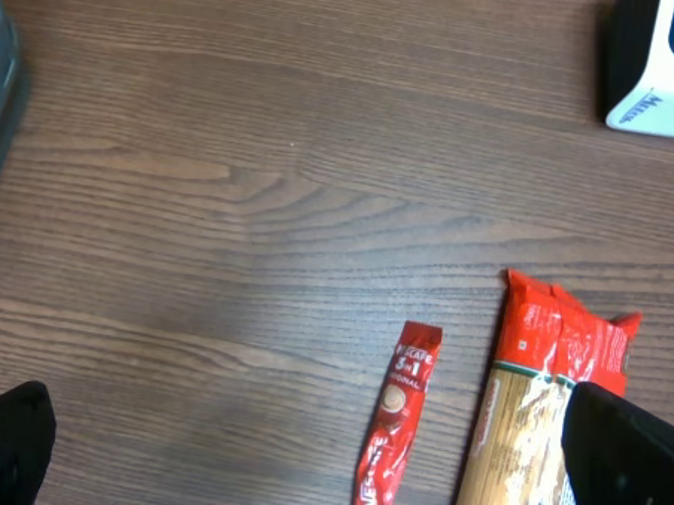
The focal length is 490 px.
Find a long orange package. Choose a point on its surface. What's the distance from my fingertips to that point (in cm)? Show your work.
Where the fingertips would meet: at (298, 410), depth ≈ 9.5 cm
Long orange package: at (380, 469), depth ≈ 30.4 cm
Ahead = object depth - fingertip depth = 30.4 - 9.5 = 20.9 cm
Right of the fingertips ≈ 5.0 cm
Down from the fingertips ≈ 11.2 cm
Distance = √(ahead² + right² + down²) = √(20.9² + 5.0² + 11.2²) = 24.2 cm
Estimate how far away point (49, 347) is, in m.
0.320
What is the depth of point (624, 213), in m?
0.364
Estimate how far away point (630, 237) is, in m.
0.360
